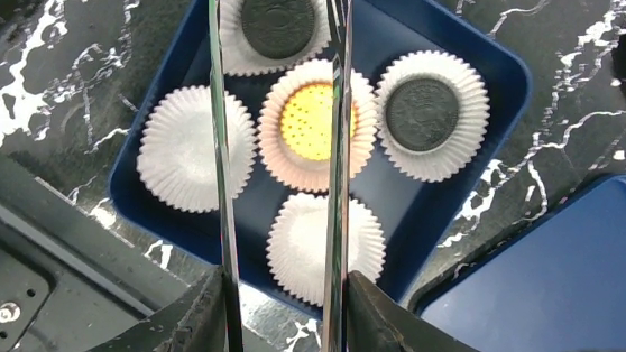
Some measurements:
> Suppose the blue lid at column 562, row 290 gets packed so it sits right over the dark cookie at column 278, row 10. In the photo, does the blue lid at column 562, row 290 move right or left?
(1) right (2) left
(2) left
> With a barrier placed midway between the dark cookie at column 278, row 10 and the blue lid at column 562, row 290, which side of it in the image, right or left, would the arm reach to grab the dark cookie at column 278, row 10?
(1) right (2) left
(2) left
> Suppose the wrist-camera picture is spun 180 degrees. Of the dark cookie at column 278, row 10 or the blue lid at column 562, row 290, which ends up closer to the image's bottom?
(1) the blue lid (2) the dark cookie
(2) the dark cookie
